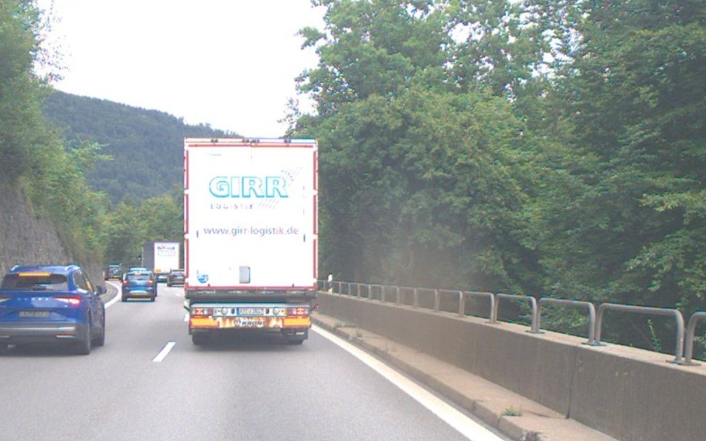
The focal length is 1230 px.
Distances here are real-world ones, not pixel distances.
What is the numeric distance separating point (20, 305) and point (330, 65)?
45.0 meters

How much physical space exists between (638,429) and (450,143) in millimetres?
46008

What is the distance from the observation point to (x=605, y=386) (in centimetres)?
1129

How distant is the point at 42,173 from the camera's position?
4480cm

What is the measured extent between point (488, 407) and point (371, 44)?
51944 millimetres

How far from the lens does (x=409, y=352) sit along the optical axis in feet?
71.0

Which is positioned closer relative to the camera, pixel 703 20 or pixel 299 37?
pixel 703 20

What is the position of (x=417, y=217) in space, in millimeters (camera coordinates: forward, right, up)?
(53815, 2779, 132)

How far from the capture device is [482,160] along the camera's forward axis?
177 ft

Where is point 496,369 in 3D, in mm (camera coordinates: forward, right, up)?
(16190, 1873, -1856)

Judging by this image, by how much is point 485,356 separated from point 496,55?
2071 inches

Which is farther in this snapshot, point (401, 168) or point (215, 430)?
point (401, 168)

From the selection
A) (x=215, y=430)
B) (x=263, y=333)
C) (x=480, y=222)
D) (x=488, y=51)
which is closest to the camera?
(x=215, y=430)

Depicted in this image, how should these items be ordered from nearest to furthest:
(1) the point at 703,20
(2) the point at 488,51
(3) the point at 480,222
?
(1) the point at 703,20
(3) the point at 480,222
(2) the point at 488,51

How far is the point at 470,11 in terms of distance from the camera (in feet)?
223

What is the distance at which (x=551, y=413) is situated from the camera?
12500 millimetres

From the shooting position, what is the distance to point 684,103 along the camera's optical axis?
98.9ft

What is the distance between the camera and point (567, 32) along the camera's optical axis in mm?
34919

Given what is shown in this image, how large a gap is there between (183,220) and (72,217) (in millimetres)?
38198

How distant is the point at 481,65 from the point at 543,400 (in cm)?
6147

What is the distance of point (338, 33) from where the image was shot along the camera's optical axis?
64862 millimetres

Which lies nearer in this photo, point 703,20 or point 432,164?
point 703,20

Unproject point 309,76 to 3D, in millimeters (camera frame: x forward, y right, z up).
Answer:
(66710, -2353, 7391)
